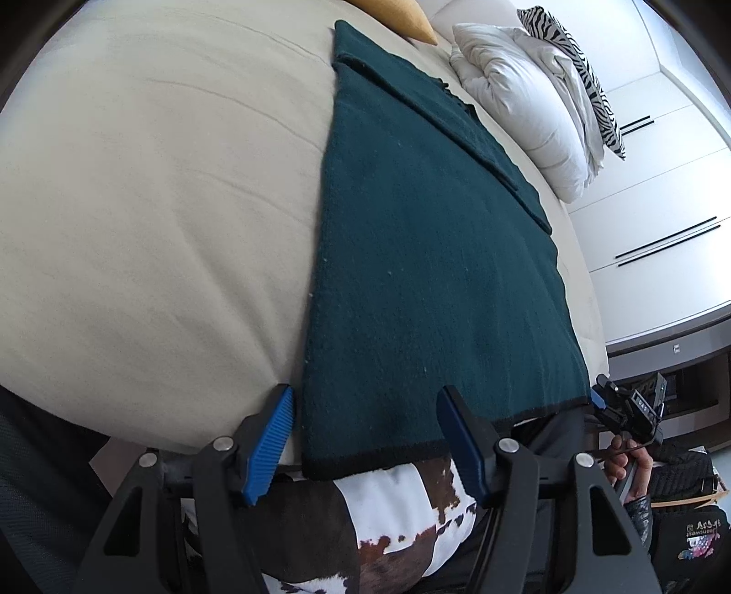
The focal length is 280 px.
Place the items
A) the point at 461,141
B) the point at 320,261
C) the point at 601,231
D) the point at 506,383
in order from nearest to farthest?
the point at 320,261 < the point at 506,383 < the point at 461,141 < the point at 601,231

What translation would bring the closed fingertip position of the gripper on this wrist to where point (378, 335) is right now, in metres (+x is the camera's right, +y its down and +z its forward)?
(0.006, -0.025, 0.004)

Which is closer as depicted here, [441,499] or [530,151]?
[441,499]

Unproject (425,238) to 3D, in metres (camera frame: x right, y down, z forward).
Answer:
(0.039, -0.051, 0.180)

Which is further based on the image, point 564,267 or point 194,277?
point 564,267

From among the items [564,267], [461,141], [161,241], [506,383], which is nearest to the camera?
[161,241]

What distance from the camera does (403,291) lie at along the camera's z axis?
15.3 centimetres

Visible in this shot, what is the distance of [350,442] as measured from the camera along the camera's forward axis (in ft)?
0.364

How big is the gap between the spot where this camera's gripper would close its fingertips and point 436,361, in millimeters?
48

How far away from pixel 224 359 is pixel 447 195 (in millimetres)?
212

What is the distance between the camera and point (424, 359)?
0.490 feet

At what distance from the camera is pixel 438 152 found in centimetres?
24.3

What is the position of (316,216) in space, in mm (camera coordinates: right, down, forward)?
(-24, -48, 130)

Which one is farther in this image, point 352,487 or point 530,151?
point 530,151

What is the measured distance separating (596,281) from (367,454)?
2.015m

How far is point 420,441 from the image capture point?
133 millimetres

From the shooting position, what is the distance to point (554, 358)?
0.275 metres

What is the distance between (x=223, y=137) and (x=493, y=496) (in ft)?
0.587

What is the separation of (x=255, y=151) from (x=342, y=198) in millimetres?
53

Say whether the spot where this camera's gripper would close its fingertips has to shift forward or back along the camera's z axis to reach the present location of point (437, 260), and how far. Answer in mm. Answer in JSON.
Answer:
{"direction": "forward", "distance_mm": 51}

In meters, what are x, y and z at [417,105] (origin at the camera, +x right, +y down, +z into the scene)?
(0.057, -0.233, 0.246)

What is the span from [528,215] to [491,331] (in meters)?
0.322

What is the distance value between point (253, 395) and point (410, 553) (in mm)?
203

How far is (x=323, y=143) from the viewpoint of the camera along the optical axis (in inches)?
5.80

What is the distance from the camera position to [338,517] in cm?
15.4

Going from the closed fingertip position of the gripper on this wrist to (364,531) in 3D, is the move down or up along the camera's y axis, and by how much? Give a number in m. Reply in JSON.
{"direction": "down", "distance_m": 0.123}

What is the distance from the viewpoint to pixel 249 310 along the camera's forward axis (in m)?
0.100
